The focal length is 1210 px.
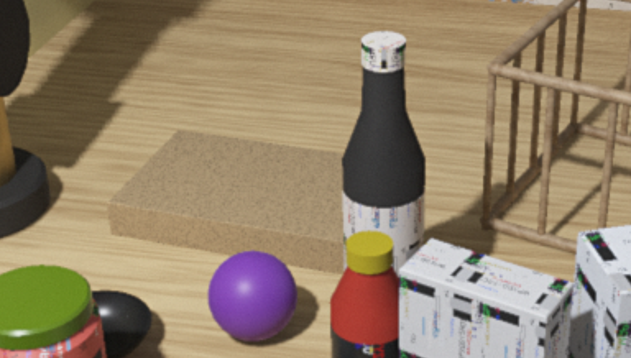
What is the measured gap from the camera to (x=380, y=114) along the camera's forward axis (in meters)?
0.83

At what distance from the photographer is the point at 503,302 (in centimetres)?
64.7

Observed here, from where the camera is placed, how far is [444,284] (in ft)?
2.18

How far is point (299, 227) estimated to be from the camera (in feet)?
3.24

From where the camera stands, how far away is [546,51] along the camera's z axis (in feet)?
4.44

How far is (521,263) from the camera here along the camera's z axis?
0.99 metres

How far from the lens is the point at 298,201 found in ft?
3.35

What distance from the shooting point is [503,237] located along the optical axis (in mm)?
1024

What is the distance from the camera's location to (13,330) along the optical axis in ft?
2.46
